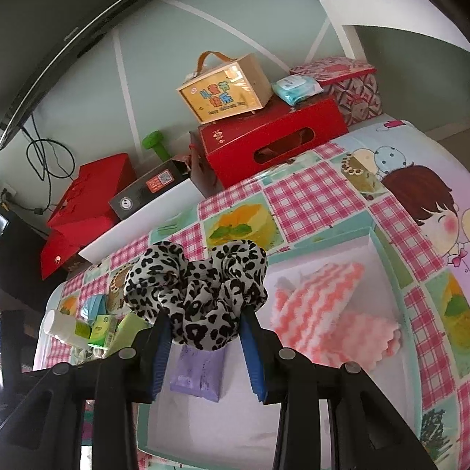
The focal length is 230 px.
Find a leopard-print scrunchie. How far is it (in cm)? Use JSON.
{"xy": [206, 295], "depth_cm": 11.1}
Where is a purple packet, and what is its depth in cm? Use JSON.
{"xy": [199, 369], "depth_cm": 22.7}
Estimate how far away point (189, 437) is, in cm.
19.5
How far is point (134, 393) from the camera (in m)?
0.06
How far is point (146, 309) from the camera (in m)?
0.12
